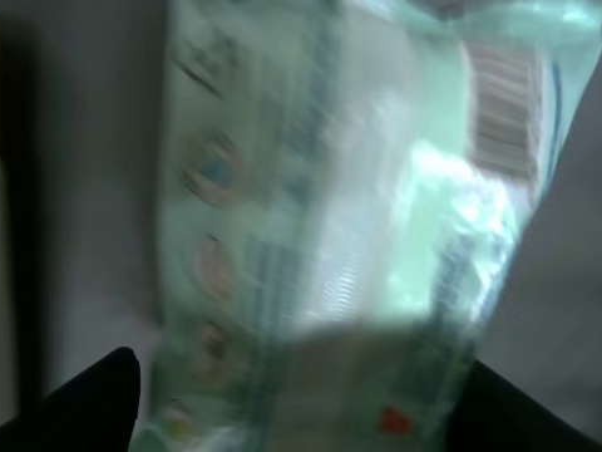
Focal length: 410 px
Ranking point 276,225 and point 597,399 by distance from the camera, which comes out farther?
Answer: point 597,399
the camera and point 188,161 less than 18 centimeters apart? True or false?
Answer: True
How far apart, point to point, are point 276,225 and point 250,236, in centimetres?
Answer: 0.5
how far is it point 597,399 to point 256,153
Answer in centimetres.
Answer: 12.1
